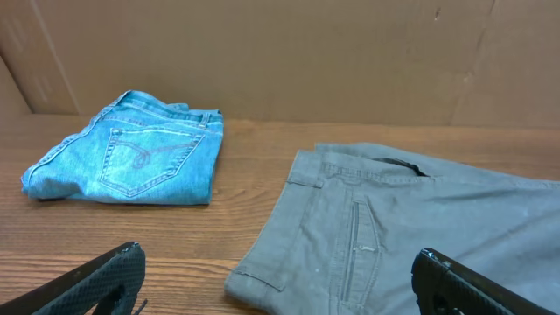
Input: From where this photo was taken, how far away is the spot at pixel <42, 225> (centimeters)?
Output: I'd estimate 33.6cm.
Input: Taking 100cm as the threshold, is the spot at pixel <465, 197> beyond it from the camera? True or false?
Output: false
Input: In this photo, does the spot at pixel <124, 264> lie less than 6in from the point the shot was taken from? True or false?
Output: true
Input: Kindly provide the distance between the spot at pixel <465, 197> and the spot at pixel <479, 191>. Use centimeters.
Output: Roughly 2.4cm in a straight line.
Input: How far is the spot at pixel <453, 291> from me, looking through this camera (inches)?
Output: Estimated at 3.0in.
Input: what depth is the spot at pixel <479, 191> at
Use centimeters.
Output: 39.6cm.
